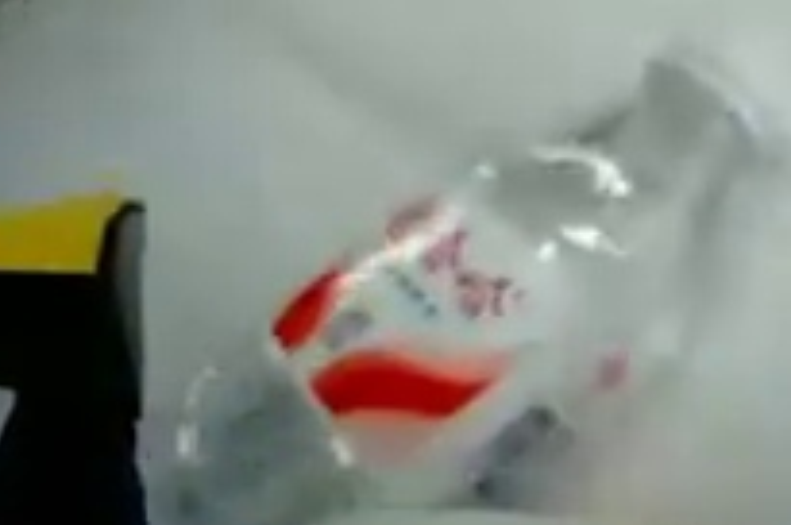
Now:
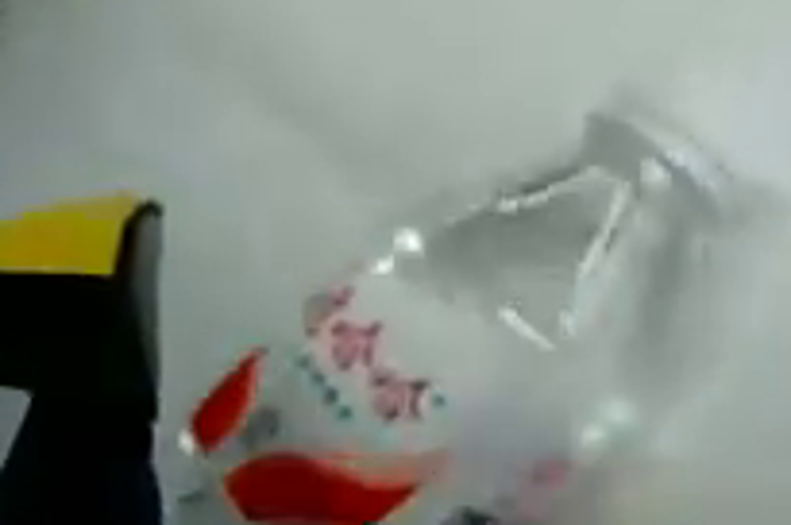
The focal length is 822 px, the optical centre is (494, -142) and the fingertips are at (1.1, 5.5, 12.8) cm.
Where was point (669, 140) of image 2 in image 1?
[722, 85]
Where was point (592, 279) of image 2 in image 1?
[645, 211]
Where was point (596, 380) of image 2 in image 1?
[651, 297]
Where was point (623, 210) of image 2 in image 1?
[675, 150]
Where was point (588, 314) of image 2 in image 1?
[645, 237]
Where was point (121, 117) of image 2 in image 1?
[173, 79]
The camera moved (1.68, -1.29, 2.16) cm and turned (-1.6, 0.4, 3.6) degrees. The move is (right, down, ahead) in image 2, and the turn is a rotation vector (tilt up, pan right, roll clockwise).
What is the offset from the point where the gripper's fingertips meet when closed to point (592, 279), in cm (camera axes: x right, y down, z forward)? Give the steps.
In image 1: (645, 211)
Lens distortion: too large to triangulate
Estimated depth: about 16.1 cm
Right of the camera: about 2.1 cm
Down from the camera: about 9.2 cm
From the fingertips = (right, down, depth) - fingertips = (2.1, 9.2, 16.1) - (1.1, 5.5, 12.8) = (1.0, 3.7, 3.3) cm
Is that point where the fingertips would close? no
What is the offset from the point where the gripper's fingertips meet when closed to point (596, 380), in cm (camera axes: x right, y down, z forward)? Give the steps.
In image 1: (651, 297)
Lens distortion: too large to triangulate
Estimated depth: about 14.4 cm
Right of the camera: about 2.1 cm
Down from the camera: about 10.8 cm
From the fingertips = (right, down, depth) - fingertips = (2.1, 10.8, 14.4) - (1.1, 5.5, 12.8) = (1.0, 5.3, 1.6) cm
Is that point where the fingertips would close? no
